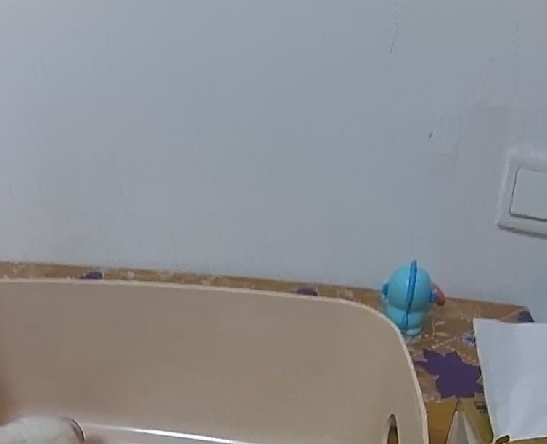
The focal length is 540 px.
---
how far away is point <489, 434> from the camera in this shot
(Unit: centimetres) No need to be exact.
28 centimetres

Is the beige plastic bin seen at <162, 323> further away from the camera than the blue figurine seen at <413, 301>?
no

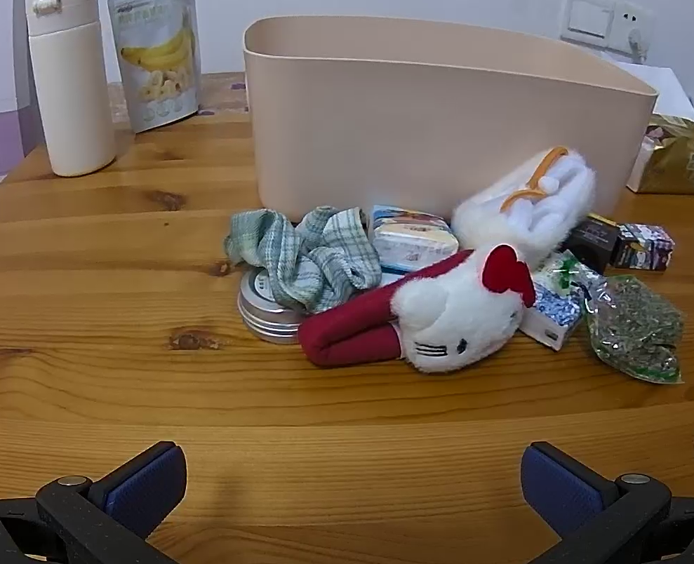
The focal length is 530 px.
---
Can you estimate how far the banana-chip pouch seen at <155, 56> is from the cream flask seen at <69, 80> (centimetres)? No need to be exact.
13 centimetres

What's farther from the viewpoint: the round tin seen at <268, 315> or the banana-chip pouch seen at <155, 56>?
the banana-chip pouch

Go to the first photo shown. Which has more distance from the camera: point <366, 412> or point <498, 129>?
point <498, 129>

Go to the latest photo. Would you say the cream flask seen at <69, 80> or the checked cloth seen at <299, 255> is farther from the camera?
the cream flask

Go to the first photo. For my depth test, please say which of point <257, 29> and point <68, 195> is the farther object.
point <68, 195>

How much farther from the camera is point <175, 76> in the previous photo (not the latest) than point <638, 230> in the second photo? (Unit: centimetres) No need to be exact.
22 centimetres

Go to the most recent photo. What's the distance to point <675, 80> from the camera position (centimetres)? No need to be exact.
49 centimetres

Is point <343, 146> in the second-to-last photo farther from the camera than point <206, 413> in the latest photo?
yes

